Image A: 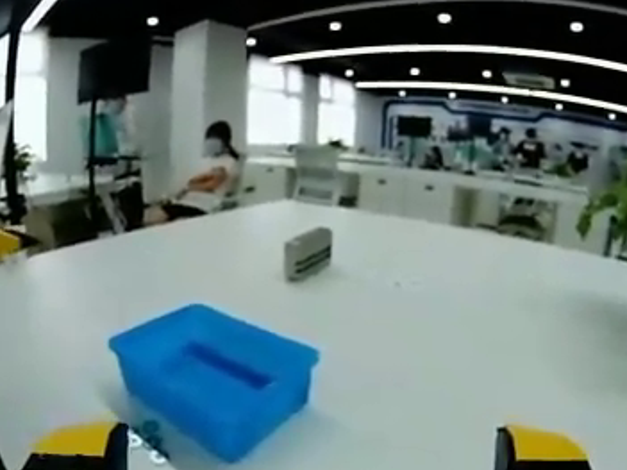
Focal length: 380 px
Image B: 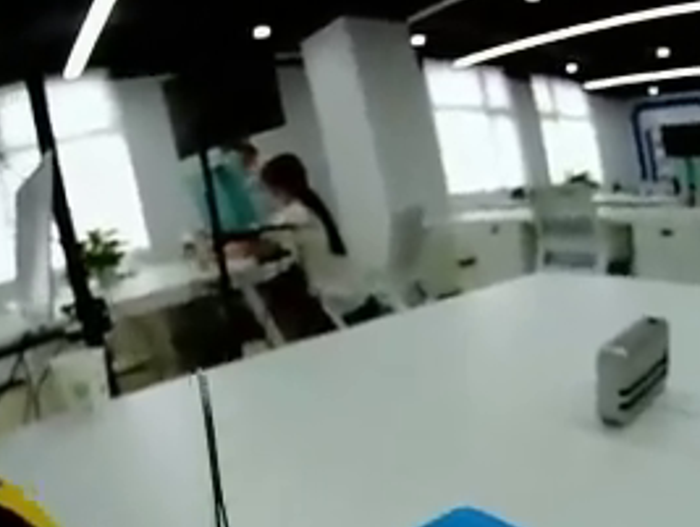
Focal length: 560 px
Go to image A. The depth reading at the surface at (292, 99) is nineteen feet.
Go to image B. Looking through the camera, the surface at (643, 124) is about twenty feet away.
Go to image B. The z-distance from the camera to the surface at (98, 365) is two feet.
